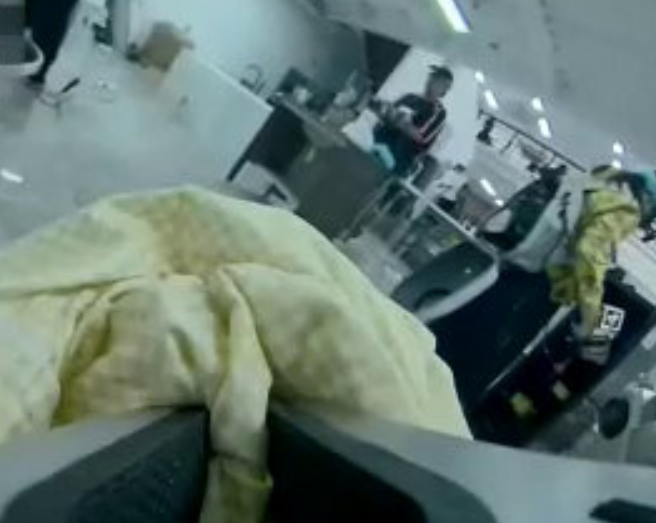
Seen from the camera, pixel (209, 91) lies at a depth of 3.08 m.
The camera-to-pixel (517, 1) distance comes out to 2.92 m.
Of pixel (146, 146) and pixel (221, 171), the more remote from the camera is pixel (221, 171).
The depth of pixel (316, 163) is 2.28 m.
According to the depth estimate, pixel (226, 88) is 3.03 m from the camera.
